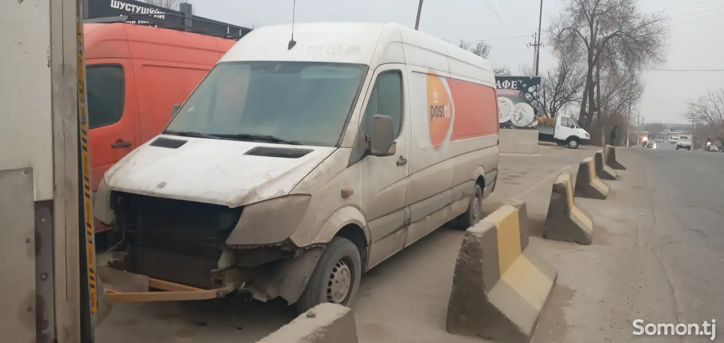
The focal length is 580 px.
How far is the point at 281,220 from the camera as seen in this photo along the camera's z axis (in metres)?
3.90

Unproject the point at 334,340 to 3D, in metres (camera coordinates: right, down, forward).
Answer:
(-0.13, 0.82, 2.82)

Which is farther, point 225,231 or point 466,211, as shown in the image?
point 466,211

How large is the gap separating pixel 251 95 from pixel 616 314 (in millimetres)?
3751

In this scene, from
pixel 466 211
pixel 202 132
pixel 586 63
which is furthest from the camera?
pixel 586 63

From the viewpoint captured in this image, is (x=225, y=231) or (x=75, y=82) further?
(x=225, y=231)

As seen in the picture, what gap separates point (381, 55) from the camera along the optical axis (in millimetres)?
5270

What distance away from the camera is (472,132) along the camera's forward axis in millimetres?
7727

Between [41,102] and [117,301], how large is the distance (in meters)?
1.59

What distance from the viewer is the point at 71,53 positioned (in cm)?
313

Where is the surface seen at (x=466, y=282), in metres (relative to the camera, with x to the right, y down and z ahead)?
(0.78, 0.83, 4.30)

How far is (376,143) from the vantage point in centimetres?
471

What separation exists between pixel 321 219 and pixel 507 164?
56.1 feet

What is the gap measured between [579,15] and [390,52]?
40515mm

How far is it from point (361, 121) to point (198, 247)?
1.67 m

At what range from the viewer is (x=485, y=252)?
4328mm

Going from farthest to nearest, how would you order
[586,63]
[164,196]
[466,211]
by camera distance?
[586,63]
[466,211]
[164,196]

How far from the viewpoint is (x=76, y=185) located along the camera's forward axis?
3201 millimetres

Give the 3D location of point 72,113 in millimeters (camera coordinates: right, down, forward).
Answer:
(-1588, -320, 3158)

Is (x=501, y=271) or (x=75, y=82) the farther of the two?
(x=501, y=271)

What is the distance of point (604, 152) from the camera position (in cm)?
1784

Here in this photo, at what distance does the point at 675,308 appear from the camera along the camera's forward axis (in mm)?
5238

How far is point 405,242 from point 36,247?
3544 mm
